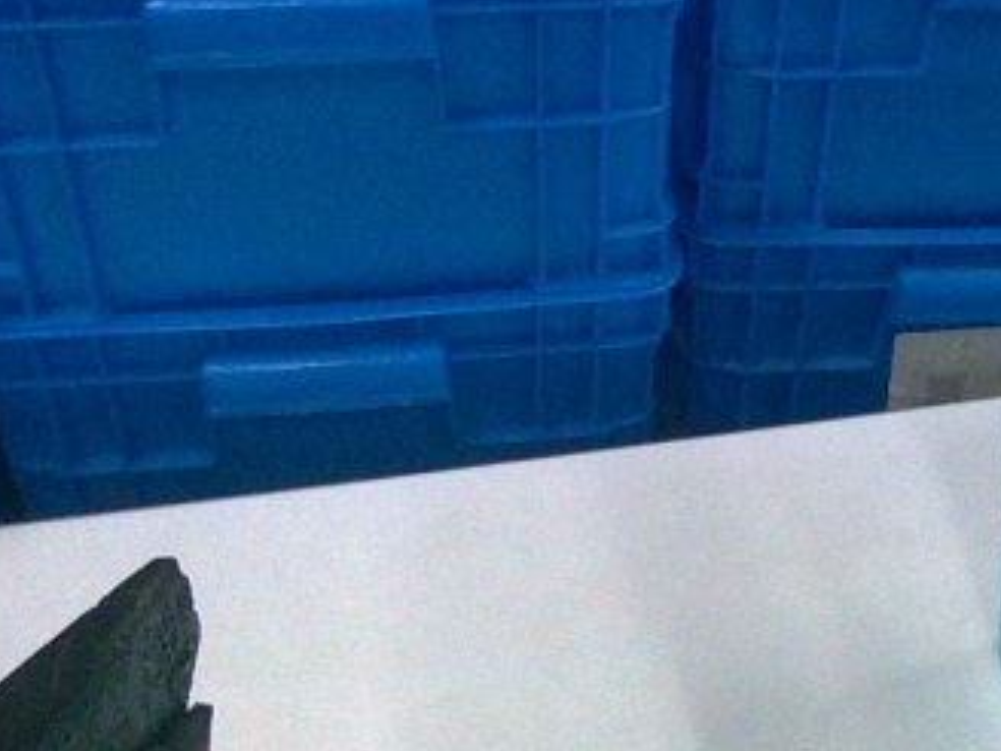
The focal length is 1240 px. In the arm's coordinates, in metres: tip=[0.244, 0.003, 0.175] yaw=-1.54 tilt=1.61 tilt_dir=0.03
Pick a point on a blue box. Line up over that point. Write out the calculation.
Blue box: pixel (184, 114)
Where the gripper would land: below the picture
Offset right in the picture ≈ -0.167 m
Offset up in the picture ≈ 0.377 m
Picture right, in the arm's axes = (cos(yaw), sin(yaw)) = (cos(-1.54), sin(-1.54)) = (0.031, -1.000)
Picture up, in the arm's axes = (-sin(yaw), cos(yaw)) = (1.000, 0.031)
Move = offset right · picture right + offset up · picture up = -0.167 · (0.031, -1.000) + 0.377 · (1.000, 0.031) = (0.372, 0.179) m
New position = tip + move = (0.244, 0.003) + (0.372, 0.179) = (0.616, 0.182) m
Distance to move = √(0.372² + 0.179²) = 0.413 m
Lined up to begin with (within 0.02 m)? 0.413 ≥ 0.02, so no
